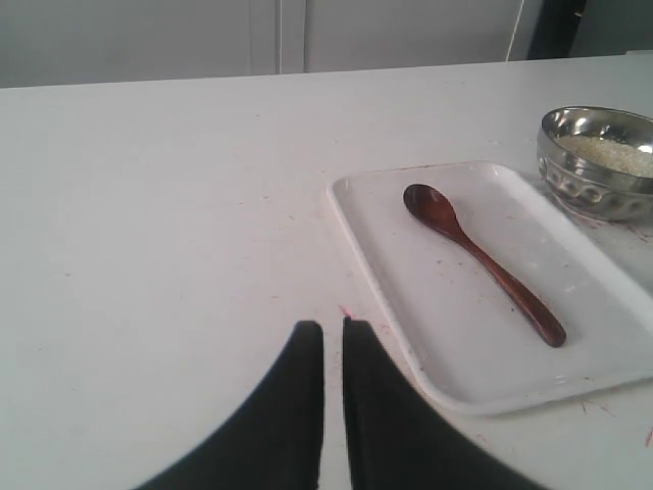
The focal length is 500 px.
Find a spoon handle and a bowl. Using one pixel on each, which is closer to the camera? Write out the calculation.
Spoon handle: at (543, 321), depth ~ 37.2 cm
Bowl: at (602, 193), depth ~ 45.4 cm
Compare the depths: 37.2 < 45.4
Closer to the camera: spoon handle
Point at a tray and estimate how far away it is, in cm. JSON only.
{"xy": [476, 357], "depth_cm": 35.1}
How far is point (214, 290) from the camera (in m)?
0.389
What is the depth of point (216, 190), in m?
0.500
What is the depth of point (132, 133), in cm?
58.6
